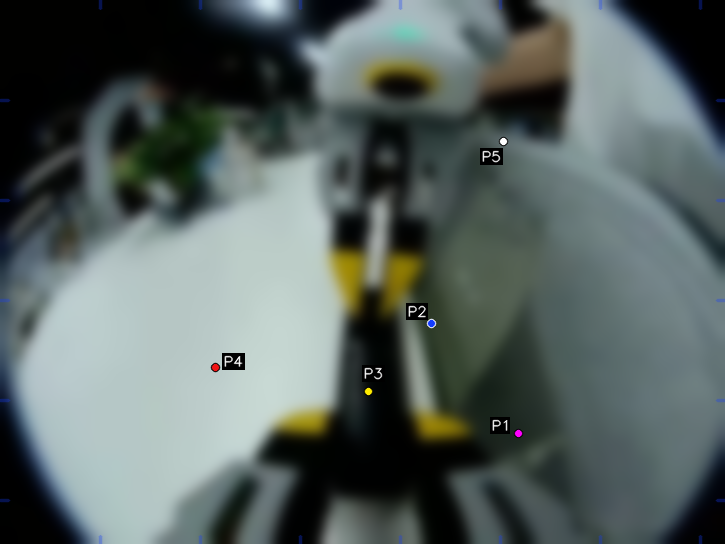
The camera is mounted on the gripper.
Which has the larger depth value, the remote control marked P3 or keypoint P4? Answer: keypoint P4
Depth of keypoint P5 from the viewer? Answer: 0.165 m
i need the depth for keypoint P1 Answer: 0.112 m
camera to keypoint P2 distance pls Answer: 0.201 m
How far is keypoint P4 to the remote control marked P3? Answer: 0.121 m
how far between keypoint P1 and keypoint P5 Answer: 0.235 m
